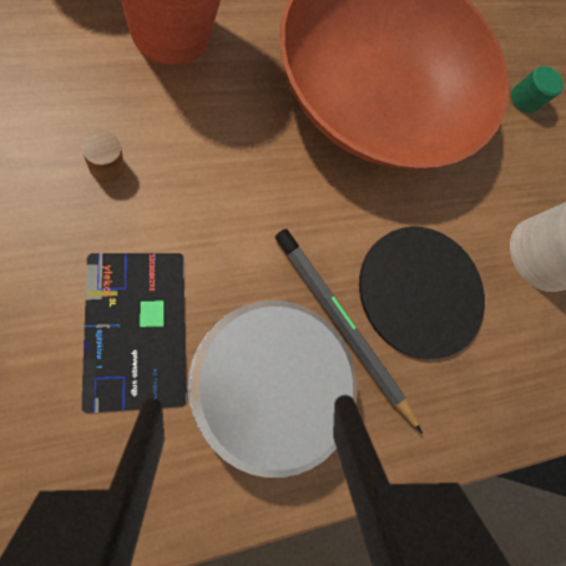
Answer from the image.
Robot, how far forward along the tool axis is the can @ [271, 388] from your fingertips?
9.1 cm
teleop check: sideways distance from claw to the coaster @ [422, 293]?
right 11.0 cm
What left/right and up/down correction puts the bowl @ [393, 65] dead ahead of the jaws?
right 10.7 cm / up 12.3 cm
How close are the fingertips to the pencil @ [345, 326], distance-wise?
15.3 cm
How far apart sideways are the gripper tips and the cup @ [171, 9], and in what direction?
left 4.0 cm
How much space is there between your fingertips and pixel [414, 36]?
31.3 cm
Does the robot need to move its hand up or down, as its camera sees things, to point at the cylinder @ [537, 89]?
up
